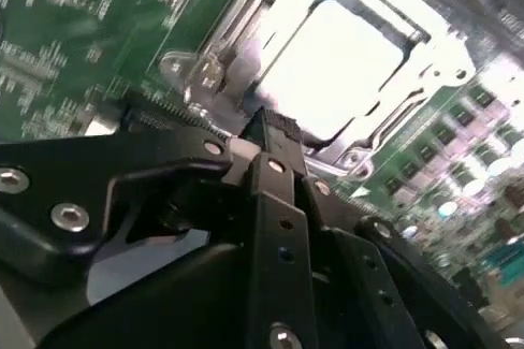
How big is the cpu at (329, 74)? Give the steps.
Physical size ≈ 4.2 cm
Endpoints: (297, 118), (368, 24)
Apparent size = √((368 - 297)² + (118 - 24)²) = 118 px
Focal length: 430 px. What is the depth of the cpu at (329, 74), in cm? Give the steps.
Distance = focal length × physical size / apparent size = 430 × 4.2 / 118 = 15.3 cm
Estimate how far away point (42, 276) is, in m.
0.069
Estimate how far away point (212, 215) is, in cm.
11.3
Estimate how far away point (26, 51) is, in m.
0.149
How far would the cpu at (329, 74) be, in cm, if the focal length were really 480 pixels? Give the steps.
Distance = focal length × physical size / apparent size = 480 × 4.2 / 118 = 17.1 cm
